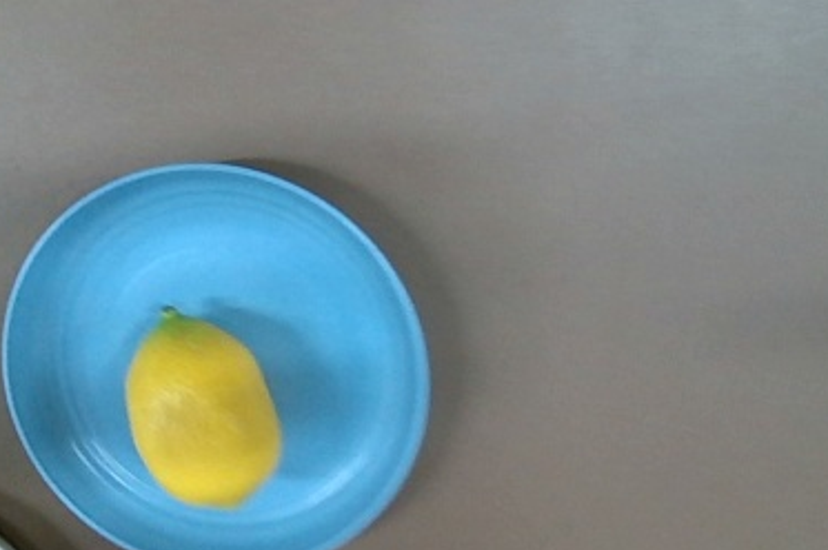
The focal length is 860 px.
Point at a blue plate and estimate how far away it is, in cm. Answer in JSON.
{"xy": [236, 247], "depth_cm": 39.9}
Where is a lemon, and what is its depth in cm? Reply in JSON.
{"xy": [207, 431], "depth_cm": 35.9}
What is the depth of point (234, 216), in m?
0.393
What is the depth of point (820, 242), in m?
0.380
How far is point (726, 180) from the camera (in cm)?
37.7
